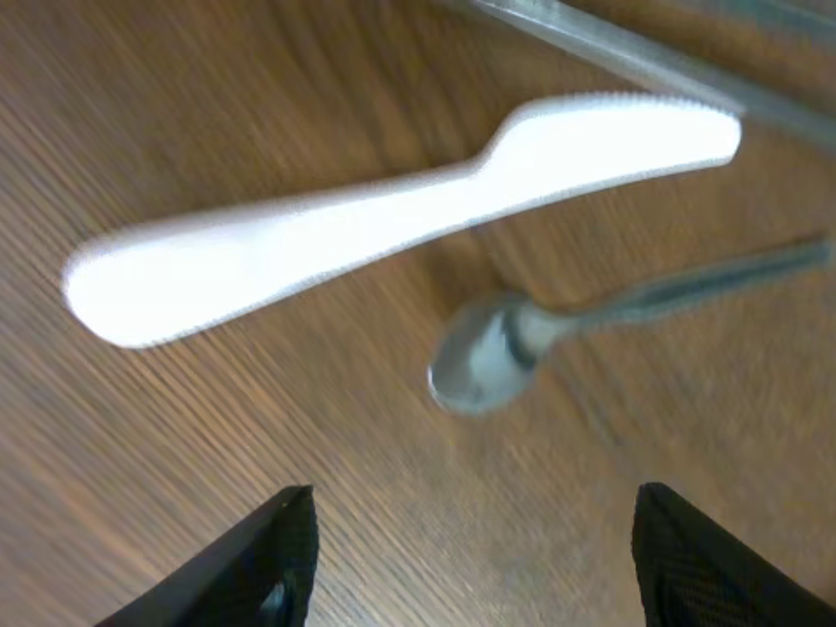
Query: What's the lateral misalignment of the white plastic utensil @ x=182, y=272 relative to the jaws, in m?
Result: Left by 0.066 meters
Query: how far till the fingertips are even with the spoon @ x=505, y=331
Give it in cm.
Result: 6.5 centimeters
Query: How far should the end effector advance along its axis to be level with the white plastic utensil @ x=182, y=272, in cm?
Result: 4.7 centimeters
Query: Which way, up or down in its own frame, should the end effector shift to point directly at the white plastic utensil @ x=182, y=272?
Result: Up
